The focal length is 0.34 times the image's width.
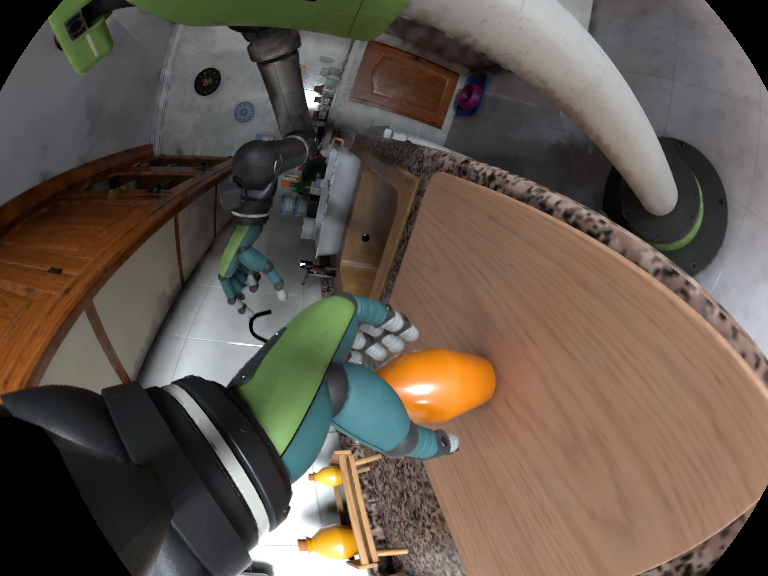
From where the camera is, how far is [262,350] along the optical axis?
9.5 cm

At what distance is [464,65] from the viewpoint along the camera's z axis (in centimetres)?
156.0

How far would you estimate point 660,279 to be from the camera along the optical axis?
0.086m

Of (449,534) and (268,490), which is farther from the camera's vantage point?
(449,534)

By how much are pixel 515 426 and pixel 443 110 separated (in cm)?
230.4

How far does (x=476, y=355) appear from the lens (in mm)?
211

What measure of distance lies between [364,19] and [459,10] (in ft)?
0.355

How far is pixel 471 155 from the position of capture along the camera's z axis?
1.642 metres

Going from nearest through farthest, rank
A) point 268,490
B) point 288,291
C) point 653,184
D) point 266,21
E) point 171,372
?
point 268,490, point 266,21, point 653,184, point 171,372, point 288,291

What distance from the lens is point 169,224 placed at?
0.596 meters

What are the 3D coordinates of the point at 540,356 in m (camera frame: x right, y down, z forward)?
(0.105, 0.046, 0.149)

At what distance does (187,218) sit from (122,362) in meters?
0.561

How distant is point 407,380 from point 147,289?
0.755 m

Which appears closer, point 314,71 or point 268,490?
point 268,490

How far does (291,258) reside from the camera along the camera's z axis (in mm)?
1152

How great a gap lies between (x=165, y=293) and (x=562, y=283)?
37.27 inches

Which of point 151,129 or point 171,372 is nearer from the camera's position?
point 171,372

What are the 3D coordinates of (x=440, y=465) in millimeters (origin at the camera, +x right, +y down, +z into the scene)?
(60, 189, 227)

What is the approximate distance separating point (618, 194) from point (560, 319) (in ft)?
3.315

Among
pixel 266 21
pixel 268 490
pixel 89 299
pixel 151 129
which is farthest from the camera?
pixel 151 129

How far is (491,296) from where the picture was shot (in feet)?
0.664

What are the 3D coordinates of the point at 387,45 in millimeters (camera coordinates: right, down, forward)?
(27, -1869, 1386)

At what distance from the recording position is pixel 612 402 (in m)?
0.093
